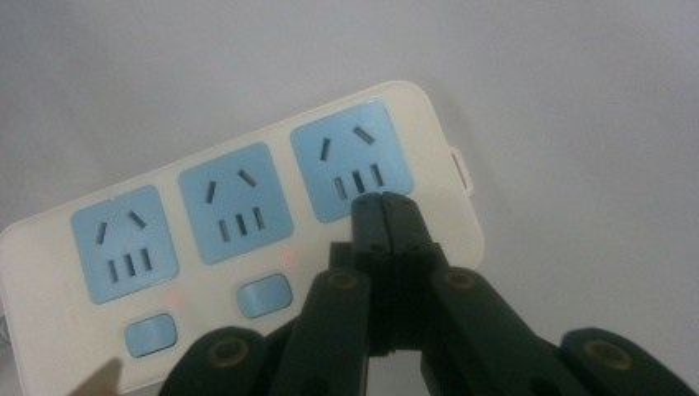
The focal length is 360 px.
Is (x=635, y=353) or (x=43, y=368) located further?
(x=43, y=368)

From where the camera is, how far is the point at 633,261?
13.8cm

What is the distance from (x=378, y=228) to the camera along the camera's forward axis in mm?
84

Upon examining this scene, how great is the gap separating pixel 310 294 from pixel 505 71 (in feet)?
0.423

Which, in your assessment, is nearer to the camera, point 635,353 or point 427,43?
point 635,353

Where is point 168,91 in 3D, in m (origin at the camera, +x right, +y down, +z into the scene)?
(-0.081, -0.048, 0.160)

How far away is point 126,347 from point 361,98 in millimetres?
117

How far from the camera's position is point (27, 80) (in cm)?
16.6

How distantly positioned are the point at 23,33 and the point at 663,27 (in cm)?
28.2

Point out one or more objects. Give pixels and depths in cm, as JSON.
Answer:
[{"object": "power strip", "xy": [248, 240], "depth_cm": 12.0}, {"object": "end socket", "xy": [350, 169], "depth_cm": 12.0}]

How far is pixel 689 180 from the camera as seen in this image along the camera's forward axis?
0.139 meters

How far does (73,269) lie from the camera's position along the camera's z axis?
125 mm

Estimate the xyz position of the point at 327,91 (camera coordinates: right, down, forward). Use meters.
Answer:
(-0.009, -0.046, 0.154)

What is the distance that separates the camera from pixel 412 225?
0.278 feet

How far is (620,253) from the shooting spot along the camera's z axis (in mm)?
139

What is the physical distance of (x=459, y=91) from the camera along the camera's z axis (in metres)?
0.149

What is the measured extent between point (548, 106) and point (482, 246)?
0.238 ft

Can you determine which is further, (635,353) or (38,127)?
(38,127)
